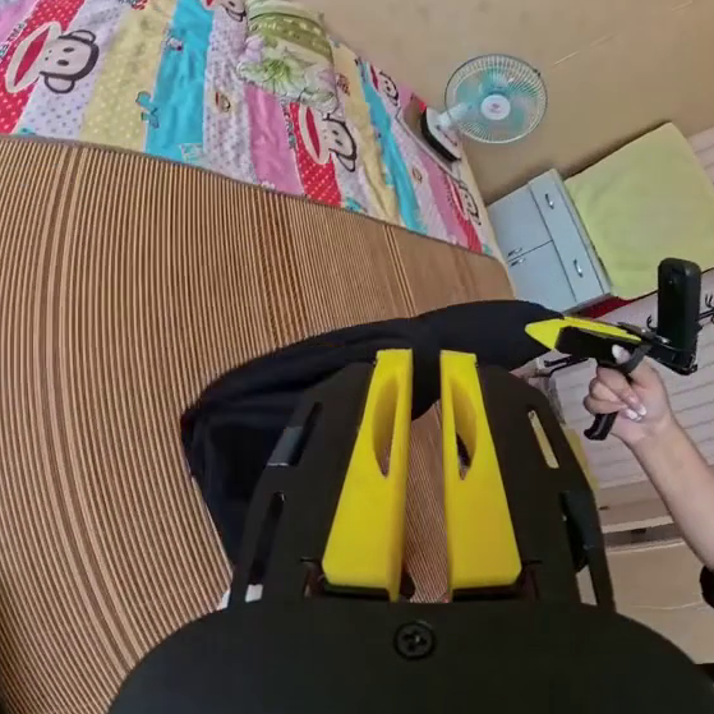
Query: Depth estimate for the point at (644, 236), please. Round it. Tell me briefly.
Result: 199 cm.
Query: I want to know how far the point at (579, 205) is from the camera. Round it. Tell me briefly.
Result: Looks like 229 cm.
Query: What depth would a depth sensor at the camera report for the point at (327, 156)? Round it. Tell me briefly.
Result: The camera is 85 cm from the point at (327, 156).
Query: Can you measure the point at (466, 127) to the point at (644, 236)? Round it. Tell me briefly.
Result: I'd say 178 cm.
